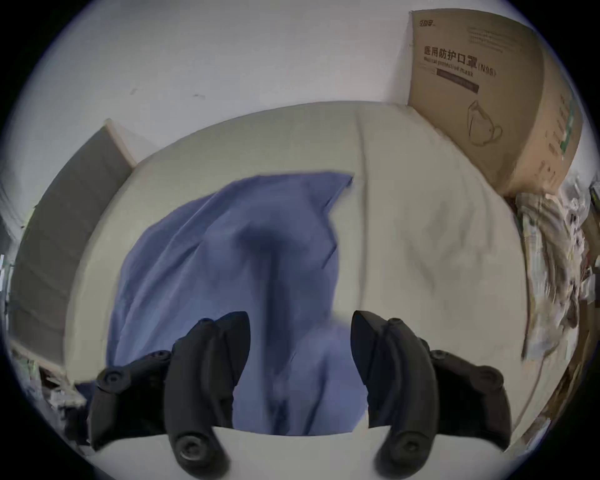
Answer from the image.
Tell me if the surface at (386, 226) is nearer to the camera than 50cm.
A) Yes B) No
A)
The surface at (341, 151) is it farther from camera than the surface at (388, 294)?
A) Yes B) No
A)
What is the distance between the surface at (388, 294) and the surface at (386, 226), measured point to point?
A) 74.9cm B) 38.1cm C) 9.8cm D) 19.3cm
C)
